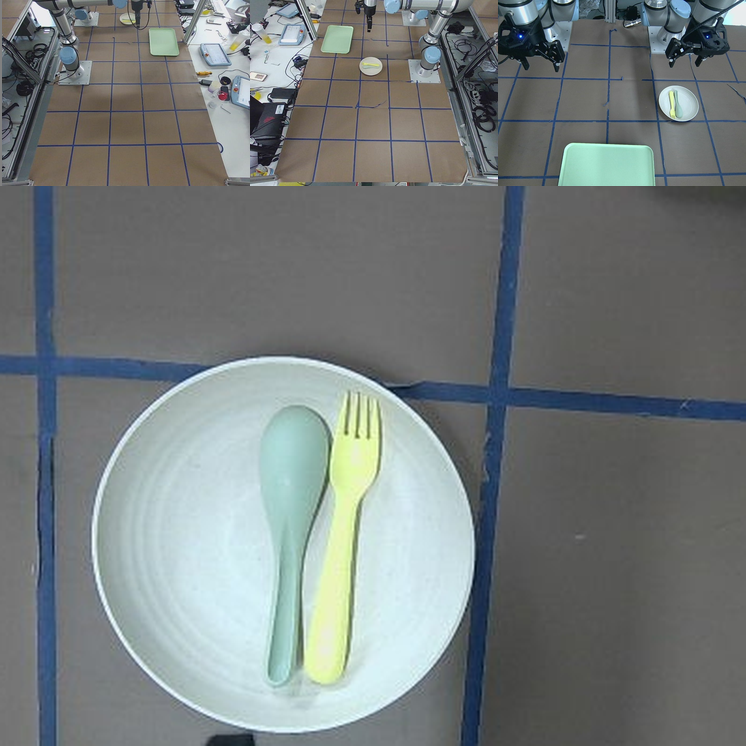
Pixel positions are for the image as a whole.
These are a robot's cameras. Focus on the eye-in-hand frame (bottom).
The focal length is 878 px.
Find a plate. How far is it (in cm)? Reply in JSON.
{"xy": [177, 546], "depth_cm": 47.6}
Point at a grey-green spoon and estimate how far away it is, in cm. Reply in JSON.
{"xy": [286, 529], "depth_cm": 46.8}
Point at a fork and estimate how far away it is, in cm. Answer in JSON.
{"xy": [336, 558], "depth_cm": 46.9}
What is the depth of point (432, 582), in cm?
47.8
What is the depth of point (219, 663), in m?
0.483
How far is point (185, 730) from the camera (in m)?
0.501
